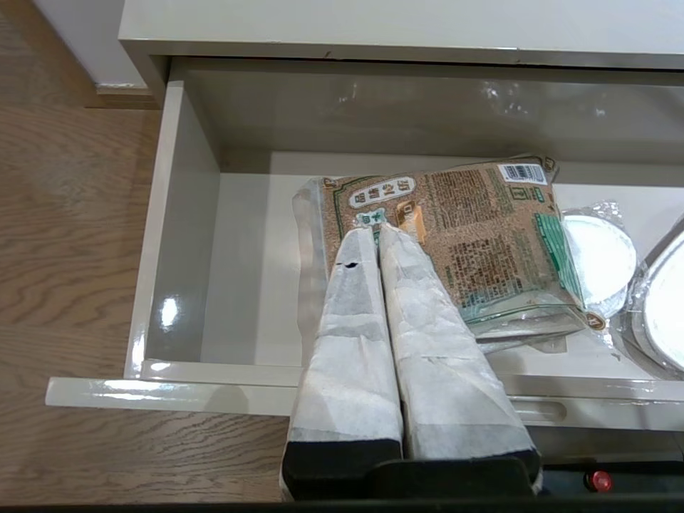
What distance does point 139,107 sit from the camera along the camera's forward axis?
105.7 centimetres

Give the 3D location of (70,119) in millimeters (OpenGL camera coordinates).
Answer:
(-625, 316, -1060)

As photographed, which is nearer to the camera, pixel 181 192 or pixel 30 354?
pixel 181 192

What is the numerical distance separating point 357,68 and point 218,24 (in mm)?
123

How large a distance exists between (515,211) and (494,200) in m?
0.03

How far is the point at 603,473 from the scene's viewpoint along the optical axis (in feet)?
2.04

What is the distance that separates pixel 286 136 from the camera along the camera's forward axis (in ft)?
1.79

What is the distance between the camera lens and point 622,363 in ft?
1.70

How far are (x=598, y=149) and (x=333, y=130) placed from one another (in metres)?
0.31

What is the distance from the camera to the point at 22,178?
1017 millimetres

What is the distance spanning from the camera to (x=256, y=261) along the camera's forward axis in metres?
0.55

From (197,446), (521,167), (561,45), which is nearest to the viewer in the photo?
(561,45)

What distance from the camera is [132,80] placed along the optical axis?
1.00m

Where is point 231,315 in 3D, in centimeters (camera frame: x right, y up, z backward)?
(-12.6, -6.7, -52.5)

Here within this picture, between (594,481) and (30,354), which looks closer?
(594,481)

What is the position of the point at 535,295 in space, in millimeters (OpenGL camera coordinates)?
(183, -37, -444)

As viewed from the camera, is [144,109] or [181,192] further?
[144,109]

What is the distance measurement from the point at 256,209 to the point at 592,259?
386 mm

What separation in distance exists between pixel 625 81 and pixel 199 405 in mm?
460

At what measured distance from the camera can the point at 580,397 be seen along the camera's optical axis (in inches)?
14.16

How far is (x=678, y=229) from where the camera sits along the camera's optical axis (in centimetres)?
55.4

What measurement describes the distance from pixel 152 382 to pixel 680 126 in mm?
571

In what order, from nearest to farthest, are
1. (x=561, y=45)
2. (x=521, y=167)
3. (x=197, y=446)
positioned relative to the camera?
(x=561, y=45) → (x=521, y=167) → (x=197, y=446)
